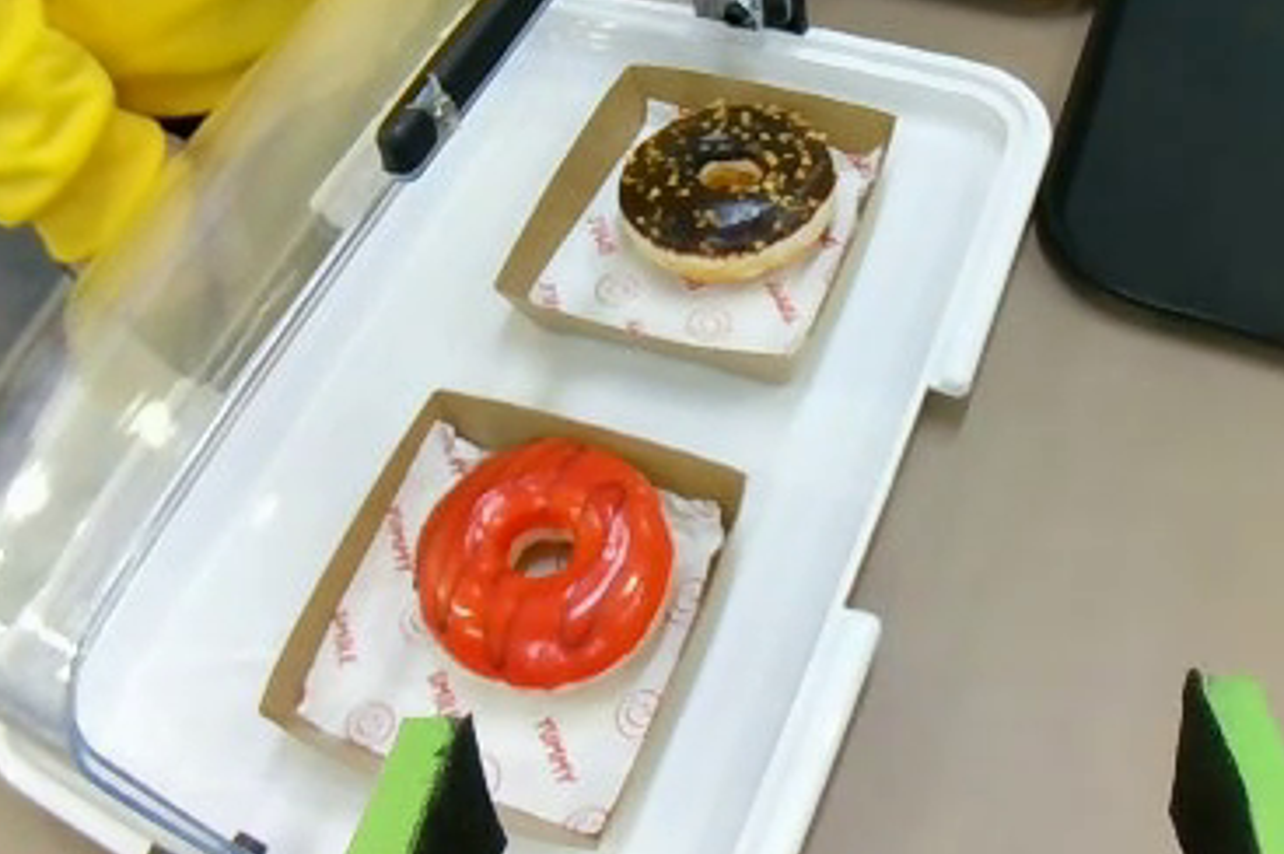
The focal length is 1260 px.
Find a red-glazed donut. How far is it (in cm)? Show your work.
Position in the image: (530, 631)
Edges: (418, 563), (669, 563)
Size in pixels = 669 − 418 = 251 px
True size ≈ 8.9 cm
Depth = focal length × true size / size in pixels = 1260 × 8.9 / 251 = 44.7 cm
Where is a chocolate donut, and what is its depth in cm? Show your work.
Position in the image: (729, 187)
Edges: (621, 192), (830, 192)
Size in pixels = 830 − 621 = 209 px
True size ≈ 9.0 cm
Depth = focal length × true size / size in pixels = 1260 × 9.0 / 209 = 54.3 cm
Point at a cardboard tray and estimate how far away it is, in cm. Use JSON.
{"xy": [862, 131], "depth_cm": 55.7}
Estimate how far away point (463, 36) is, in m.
0.331
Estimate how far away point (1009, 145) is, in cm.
54.7
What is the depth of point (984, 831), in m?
0.400
